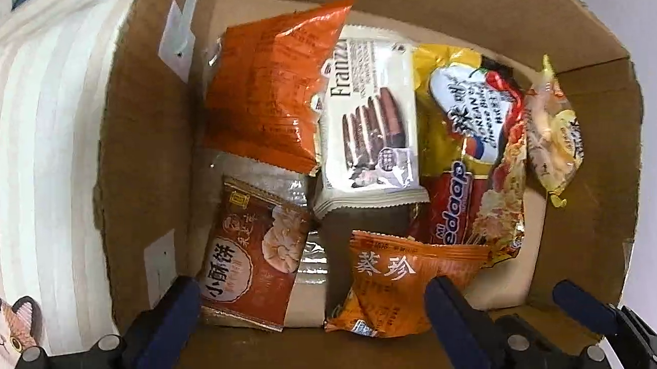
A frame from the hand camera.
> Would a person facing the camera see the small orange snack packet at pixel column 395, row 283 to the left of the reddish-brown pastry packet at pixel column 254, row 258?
yes
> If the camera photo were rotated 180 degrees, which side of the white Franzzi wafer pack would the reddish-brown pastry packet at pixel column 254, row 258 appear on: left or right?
right
